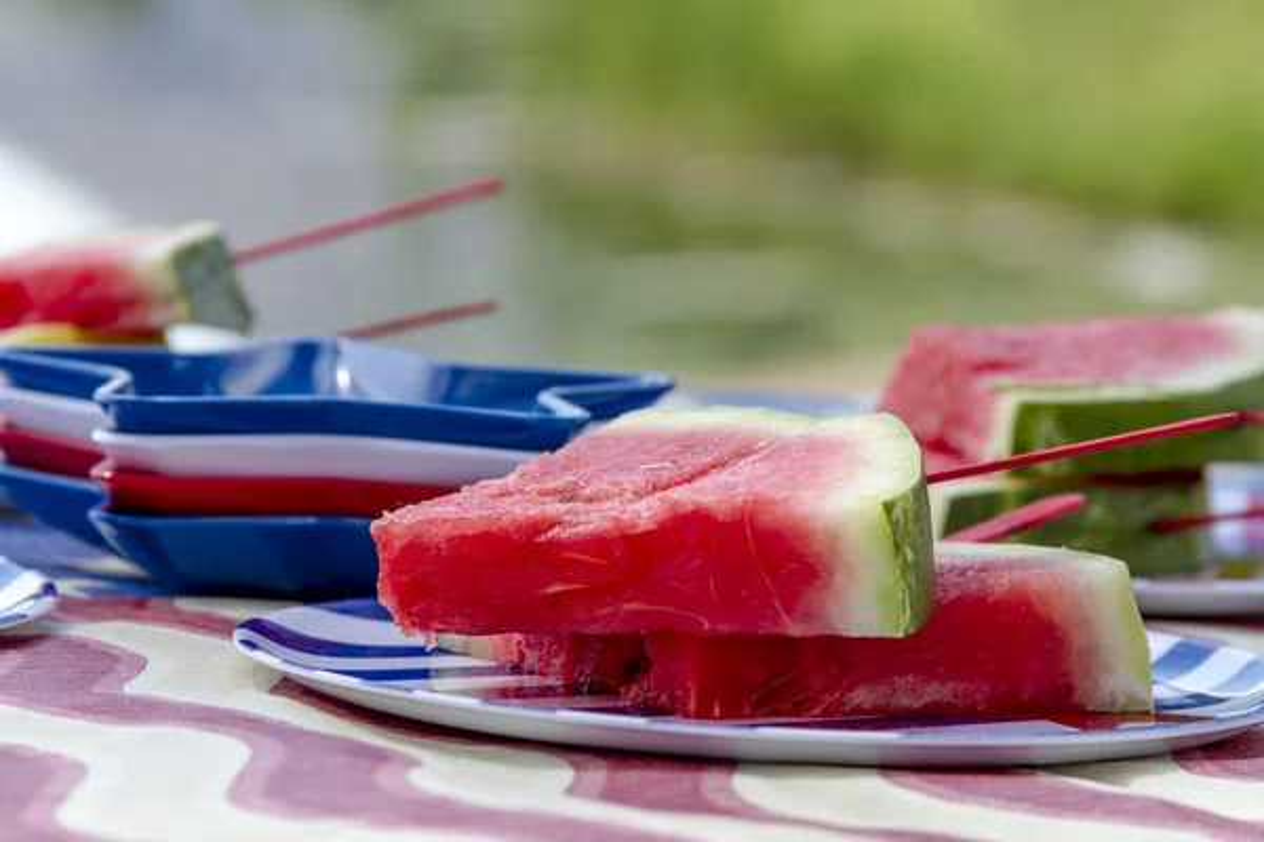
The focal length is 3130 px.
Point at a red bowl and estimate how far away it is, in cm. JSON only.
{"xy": [253, 495], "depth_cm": 78.3}
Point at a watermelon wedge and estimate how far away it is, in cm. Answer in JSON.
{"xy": [925, 670], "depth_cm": 66.2}
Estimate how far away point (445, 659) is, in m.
0.70
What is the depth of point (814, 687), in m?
0.66
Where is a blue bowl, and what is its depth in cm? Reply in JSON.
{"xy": [249, 554], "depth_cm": 78.0}
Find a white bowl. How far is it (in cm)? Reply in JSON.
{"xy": [312, 459], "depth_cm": 77.9}
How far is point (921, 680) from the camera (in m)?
0.66
